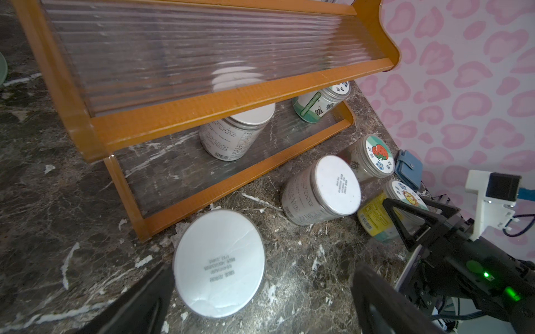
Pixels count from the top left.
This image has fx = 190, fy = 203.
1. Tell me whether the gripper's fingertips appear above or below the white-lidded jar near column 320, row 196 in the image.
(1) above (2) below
2
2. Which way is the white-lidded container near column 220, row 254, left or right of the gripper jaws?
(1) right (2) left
2
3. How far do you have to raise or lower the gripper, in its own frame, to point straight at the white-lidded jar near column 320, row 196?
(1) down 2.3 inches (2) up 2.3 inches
1
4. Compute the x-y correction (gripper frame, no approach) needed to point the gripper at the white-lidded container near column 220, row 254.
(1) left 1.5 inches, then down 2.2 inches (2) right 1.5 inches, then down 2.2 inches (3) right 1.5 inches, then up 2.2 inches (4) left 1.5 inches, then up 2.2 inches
1
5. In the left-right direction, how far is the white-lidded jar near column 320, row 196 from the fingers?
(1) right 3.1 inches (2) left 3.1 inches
1
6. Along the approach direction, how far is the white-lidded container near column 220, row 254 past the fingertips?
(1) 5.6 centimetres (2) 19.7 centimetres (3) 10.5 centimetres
1
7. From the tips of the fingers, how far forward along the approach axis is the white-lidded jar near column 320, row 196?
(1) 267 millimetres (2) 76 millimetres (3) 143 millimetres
3
